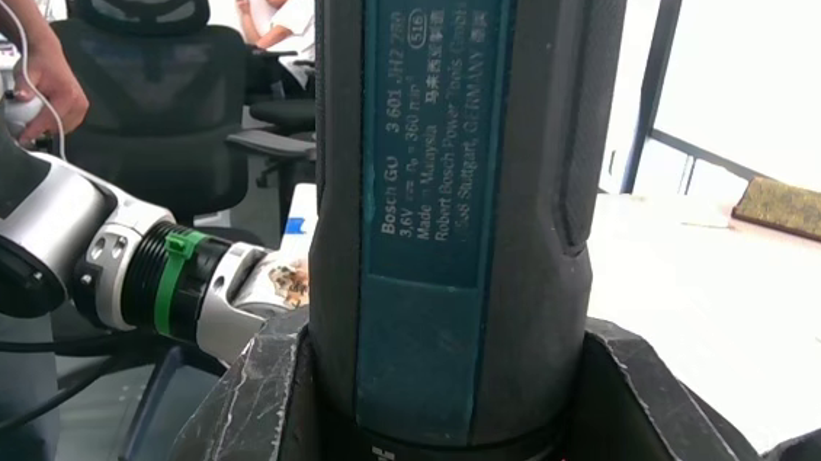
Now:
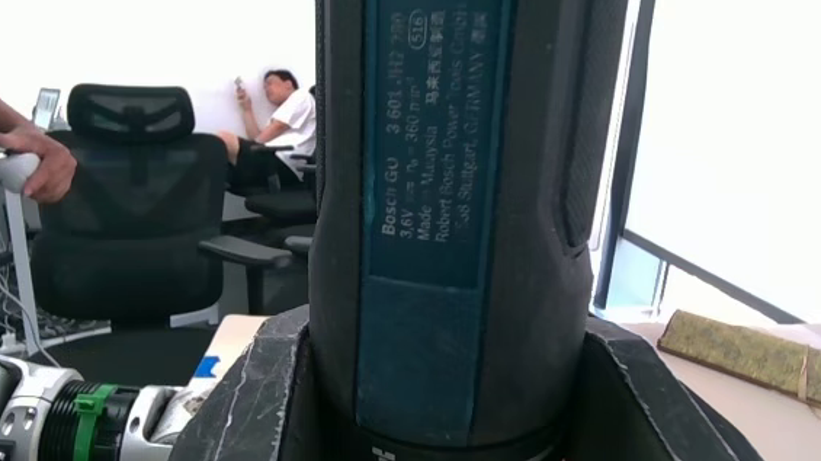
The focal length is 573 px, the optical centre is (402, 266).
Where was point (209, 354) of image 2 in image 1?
[294, 215]
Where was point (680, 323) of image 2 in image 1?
[758, 191]
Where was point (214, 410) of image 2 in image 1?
on the gripper
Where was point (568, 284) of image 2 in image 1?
on the gripper
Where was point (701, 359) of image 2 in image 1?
[779, 225]
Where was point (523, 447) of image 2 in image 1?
on the gripper
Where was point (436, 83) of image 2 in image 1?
moved
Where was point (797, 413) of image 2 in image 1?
out of view
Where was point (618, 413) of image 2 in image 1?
on the gripper
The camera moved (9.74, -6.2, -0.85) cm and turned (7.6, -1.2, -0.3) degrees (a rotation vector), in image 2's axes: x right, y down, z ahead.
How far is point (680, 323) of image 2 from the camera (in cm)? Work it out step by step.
In image 1: (758, 191)
Lens distortion: small
Corrected for the turn = (758, 191) rotated by (-7.6, 1.2, 0.3) degrees = (772, 269)
Parallax in x = 772 − 680 = 92 px
Pixels from centre = 772 − 402 = 370 px
Depth = (focal length × move right − pixels from centre × move ahead) / parallax = (573 × 9.74 − 370 × (-0.85)) / 92 = (5581.02 − (-314.5)) / 92 = 5895.52 / 92 = 64.1 cm
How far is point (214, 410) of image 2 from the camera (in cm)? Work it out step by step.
In image 1: it moves with the camera, so can't triangulate
Depth ≈ 6.5 cm
